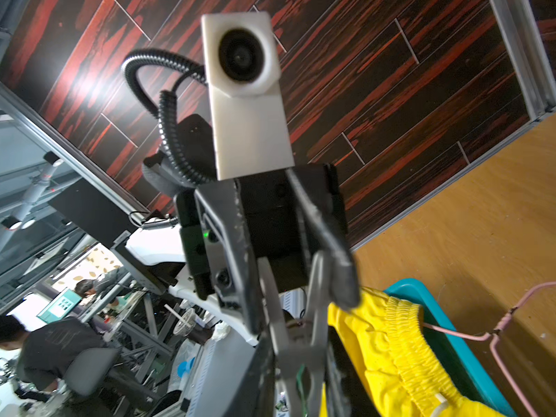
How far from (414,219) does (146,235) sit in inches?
23.68

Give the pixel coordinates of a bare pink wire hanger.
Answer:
[498, 332]

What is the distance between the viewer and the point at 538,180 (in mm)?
418

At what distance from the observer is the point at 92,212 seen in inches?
32.80

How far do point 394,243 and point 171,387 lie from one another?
1.478m

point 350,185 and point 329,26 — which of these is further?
point 350,185

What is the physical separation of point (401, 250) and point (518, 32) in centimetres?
52.1

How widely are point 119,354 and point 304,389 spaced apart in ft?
10.877

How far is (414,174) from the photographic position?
65.2 cm

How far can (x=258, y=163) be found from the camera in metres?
0.132

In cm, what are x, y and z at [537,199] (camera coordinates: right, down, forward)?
(47.9, -1.5, 39.6)

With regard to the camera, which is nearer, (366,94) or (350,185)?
(366,94)

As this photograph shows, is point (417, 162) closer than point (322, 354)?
No

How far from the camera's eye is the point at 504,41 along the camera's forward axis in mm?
501

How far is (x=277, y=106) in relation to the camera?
13.5cm

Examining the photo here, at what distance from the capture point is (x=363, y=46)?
0.535 metres

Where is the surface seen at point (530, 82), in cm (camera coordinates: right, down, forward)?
(60.9, -28.3, 51.6)

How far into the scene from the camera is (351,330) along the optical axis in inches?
13.57
